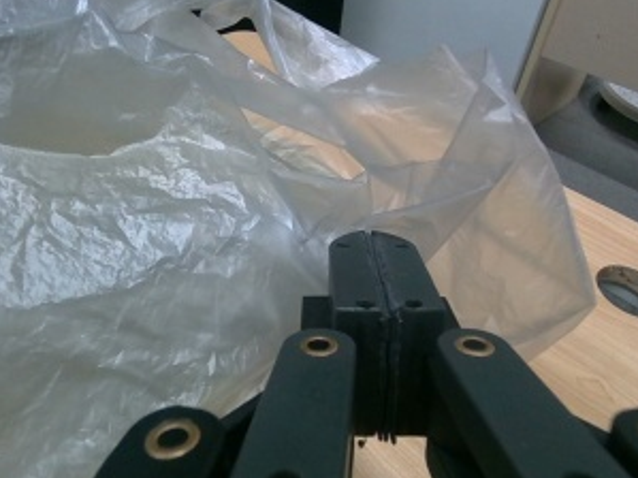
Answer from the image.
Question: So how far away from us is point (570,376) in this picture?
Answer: Approximately 27.3 cm.

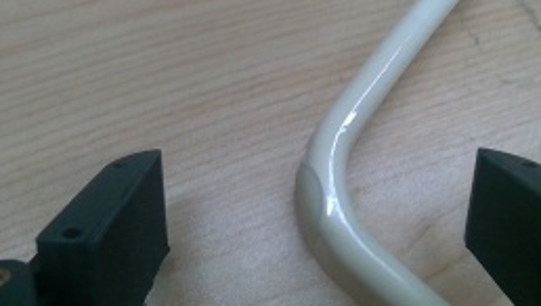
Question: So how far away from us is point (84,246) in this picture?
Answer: Approximately 6.3 cm.

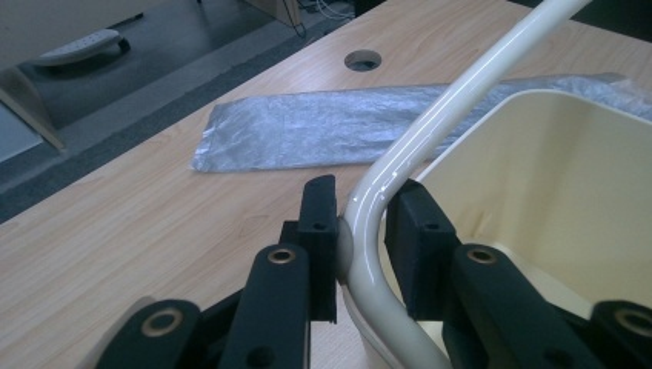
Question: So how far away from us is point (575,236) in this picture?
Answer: Approximately 22.1 cm.

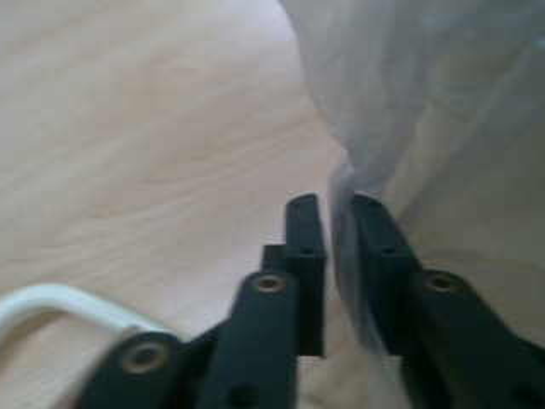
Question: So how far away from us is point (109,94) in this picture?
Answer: Approximately 20.8 cm.

